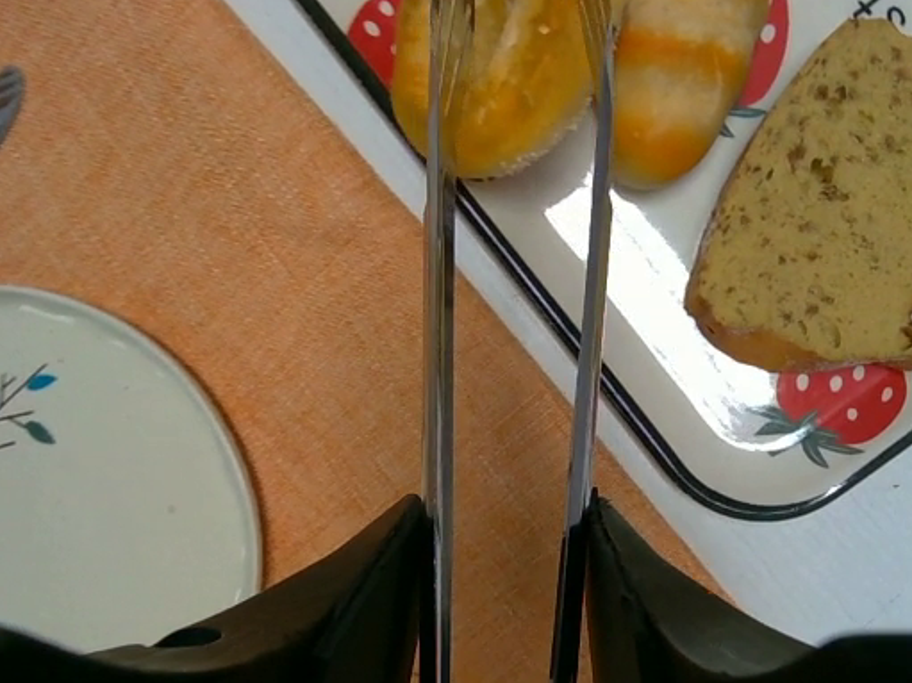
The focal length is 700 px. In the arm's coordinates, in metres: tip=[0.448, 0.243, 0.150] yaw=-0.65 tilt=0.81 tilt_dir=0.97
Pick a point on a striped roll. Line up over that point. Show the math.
Striped roll: at (679, 84)
Spot straight below the gripper: (536, 453)
Gap right in the image: about 0.048 m
Gap up in the image: about 0.126 m
Image right, in the arm's axes = (cos(yaw), sin(yaw)) = (cos(-0.65), sin(-0.65)) = (0.796, -0.605)
Image up, in the arm's axes = (-sin(yaw), cos(yaw)) = (0.605, 0.796)
Move = gap right * image right + gap up * image up = 0.048 * (0.796, -0.605) + 0.126 * (0.605, 0.796) = (0.114, 0.071) m
New position = tip + move = (0.448, 0.243) + (0.114, 0.071) = (0.562, 0.314) m
Length of the move = sqrt(0.114^2 + 0.071^2) = 0.134 m
Lined up before moving (within 0.02 m)? 0.134 >= 0.02, so no
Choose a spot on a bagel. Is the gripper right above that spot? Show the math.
Bagel: at (518, 75)
Spot straight below the gripper: (536, 453)
Gap right in the image: about -0.004 m
Gap up in the image: about 0.119 m
Image right, in the arm's axes = (cos(yaw), sin(yaw)) = (cos(-0.65), sin(-0.65)) = (0.796, -0.605)
Image up, in the arm's axes = (-sin(yaw), cos(yaw)) = (0.605, 0.796)
Move = gap right * image right + gap up * image up = -0.004 * (0.796, -0.605) + 0.119 * (0.605, 0.796) = (0.069, 0.097) m
New position = tip + move = (0.448, 0.243) + (0.069, 0.097) = (0.517, 0.340) m
Length of the move = sqrt(0.069^2 + 0.097^2) = 0.119 m
Lined up (within 0.02 m)? 0.119 >= 0.02, so no
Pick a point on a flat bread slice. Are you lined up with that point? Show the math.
Flat bread slice: at (852, 189)
Spot straight below the gripper: (536, 453)
Gap right in the image: about 0.109 m
Gap up in the image: about 0.093 m
Image right, in the arm's axes = (cos(yaw), sin(yaw)) = (cos(-0.65), sin(-0.65)) = (0.796, -0.605)
Image up, in the arm's axes = (-sin(yaw), cos(yaw)) = (0.605, 0.796)
Move = gap right * image right + gap up * image up = 0.109 * (0.796, -0.605) + 0.093 * (0.605, 0.796) = (0.143, 0.008) m
New position = tip + move = (0.448, 0.243) + (0.143, 0.008) = (0.591, 0.251) m
Length of the move = sqrt(0.143^2 + 0.008^2) = 0.143 m
Lined up (within 0.02 m)? 0.143 >= 0.02, so no
